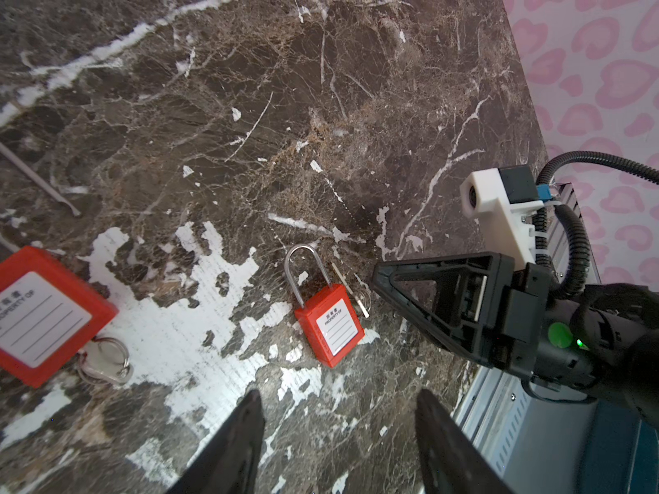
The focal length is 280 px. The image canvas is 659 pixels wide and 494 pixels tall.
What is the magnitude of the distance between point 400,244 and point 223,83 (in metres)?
0.197

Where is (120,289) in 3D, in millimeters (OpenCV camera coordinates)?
(-115, 22, 157)

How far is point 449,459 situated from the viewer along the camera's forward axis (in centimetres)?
6.6

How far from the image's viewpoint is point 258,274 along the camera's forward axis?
0.199 meters

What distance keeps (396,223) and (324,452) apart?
0.196 meters

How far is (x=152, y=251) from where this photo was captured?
166 millimetres

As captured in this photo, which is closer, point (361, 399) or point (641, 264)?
point (361, 399)

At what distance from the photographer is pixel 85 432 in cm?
14.6

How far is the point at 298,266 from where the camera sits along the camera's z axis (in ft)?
0.708

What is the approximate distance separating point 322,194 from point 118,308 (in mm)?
152

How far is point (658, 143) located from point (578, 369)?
551 millimetres

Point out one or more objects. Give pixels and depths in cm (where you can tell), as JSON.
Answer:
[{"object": "red padlock", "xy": [328, 325], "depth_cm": 20.3}, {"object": "loose silver key", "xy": [354, 294]}]

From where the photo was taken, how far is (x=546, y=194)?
20.9 cm

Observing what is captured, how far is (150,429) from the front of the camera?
0.160m

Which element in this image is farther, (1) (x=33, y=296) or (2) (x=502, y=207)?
(2) (x=502, y=207)

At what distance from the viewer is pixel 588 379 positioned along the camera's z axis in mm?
173

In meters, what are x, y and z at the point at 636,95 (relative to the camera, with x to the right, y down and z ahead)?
(0.514, -0.237, 0.446)

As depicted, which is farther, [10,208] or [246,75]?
[246,75]
